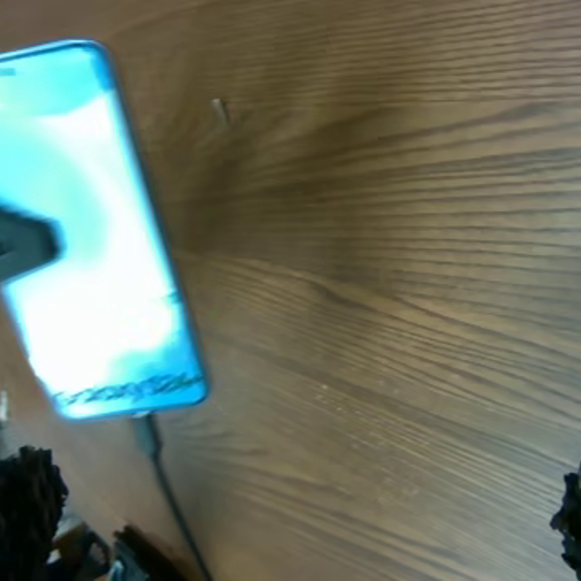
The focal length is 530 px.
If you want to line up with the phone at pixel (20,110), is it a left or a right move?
Left, no doubt.
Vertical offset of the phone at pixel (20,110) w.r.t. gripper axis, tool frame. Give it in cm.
Roughly 5.1 cm up.
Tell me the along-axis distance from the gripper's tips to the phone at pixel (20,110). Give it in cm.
That'd be 13.0 cm.
